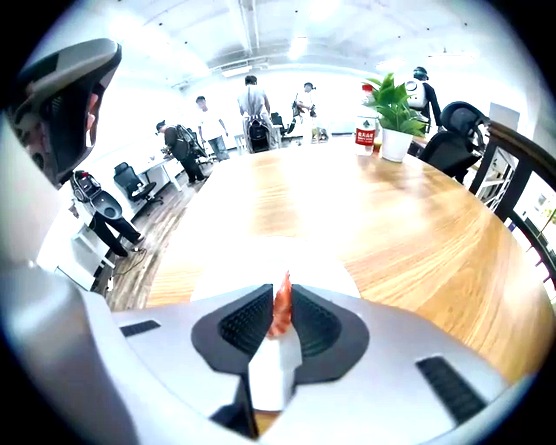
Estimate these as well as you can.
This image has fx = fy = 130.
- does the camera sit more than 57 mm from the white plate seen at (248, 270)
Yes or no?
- yes
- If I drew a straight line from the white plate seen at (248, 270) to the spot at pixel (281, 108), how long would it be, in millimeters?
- 5751 mm
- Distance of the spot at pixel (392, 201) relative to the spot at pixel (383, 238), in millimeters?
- 100 mm
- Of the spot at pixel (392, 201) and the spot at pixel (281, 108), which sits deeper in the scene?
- the spot at pixel (281, 108)
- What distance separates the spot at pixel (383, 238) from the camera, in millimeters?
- 140 mm
